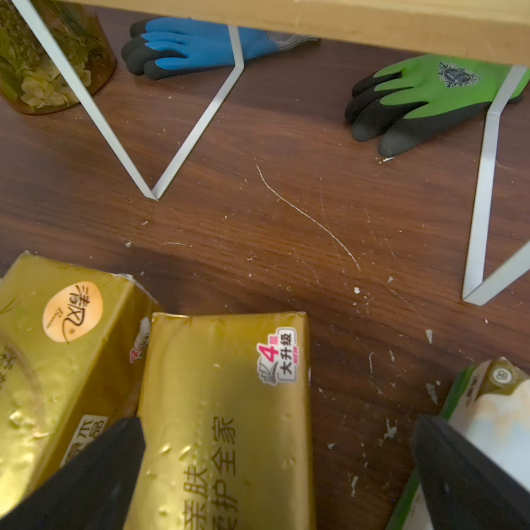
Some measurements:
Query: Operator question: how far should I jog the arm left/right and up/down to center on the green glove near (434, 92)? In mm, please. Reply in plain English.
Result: To line the gripper up with the green glove near (434, 92), it should move 161 millimeters to the right and 100 millimeters up.
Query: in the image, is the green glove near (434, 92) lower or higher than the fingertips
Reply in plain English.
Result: In the image, the green glove near (434, 92) appears higher than the fingertips.
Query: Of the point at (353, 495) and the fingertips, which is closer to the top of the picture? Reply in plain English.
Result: The fingertips are nearer the top of the picture than the point at (353, 495).
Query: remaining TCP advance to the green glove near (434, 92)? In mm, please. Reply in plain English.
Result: The forward offset of the green glove near (434, 92) from the gripper's fingertips along the gripper's axis is 271 millimeters.
